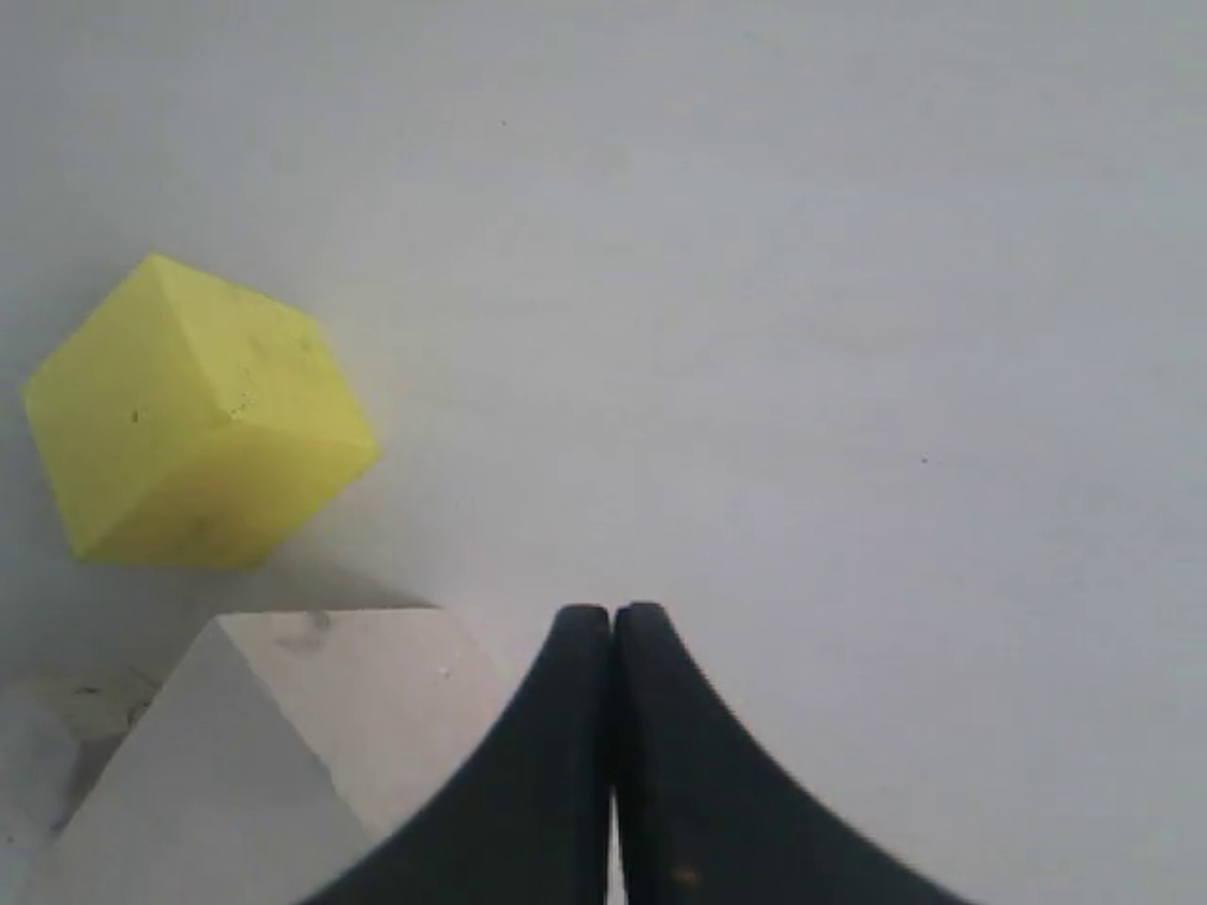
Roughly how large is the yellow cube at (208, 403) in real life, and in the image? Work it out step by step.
Actual size ≈ 9.0 cm
Endpoints: (66, 525), (310, 317)
Size in pixels = √((310 − 66)² + (525 − 317)²) = 321 px
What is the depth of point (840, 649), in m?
0.208
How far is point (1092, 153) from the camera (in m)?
0.205
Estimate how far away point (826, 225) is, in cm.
22.8
